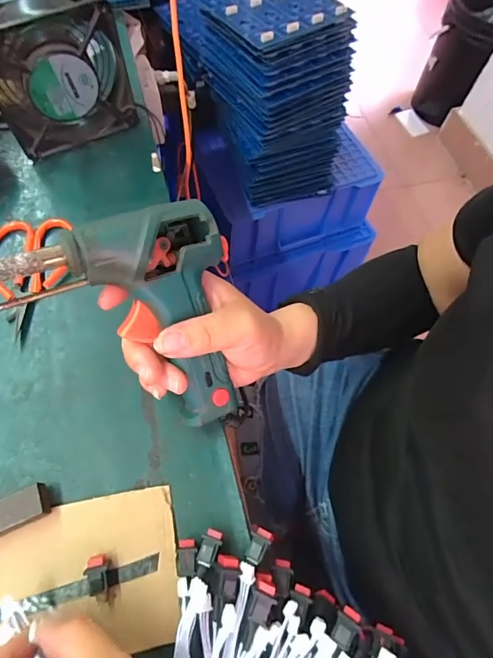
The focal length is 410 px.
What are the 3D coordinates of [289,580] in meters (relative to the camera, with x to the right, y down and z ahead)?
(0.024, 0.152, 0.261)

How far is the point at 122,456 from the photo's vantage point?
11.09 inches

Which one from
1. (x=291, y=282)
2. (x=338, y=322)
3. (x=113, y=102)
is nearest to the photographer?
(x=338, y=322)

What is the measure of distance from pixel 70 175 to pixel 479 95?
4.987 feet

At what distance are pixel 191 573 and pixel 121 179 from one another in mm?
342

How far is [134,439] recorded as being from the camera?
28.6 centimetres

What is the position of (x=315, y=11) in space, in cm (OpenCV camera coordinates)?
(9.5, -44.7, 54.9)

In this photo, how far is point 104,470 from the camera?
27.8 centimetres

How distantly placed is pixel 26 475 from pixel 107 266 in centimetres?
16.3

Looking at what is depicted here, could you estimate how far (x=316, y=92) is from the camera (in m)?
0.603

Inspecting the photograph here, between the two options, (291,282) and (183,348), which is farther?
(291,282)

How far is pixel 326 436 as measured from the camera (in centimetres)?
43.2

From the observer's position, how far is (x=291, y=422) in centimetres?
44.1

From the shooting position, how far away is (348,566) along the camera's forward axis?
35.9 centimetres

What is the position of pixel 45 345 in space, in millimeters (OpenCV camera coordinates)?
(-161, 12, 312)

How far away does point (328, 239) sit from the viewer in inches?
37.94

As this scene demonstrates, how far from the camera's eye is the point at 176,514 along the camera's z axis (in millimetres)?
270

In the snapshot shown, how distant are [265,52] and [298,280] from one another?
21.72 inches

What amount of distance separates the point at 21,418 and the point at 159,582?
0.146 m

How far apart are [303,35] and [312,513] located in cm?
59.1

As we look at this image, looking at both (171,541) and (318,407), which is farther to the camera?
(318,407)

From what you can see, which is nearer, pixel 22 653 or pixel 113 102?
pixel 22 653

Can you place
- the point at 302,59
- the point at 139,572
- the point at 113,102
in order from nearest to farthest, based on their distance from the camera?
the point at 139,572
the point at 113,102
the point at 302,59
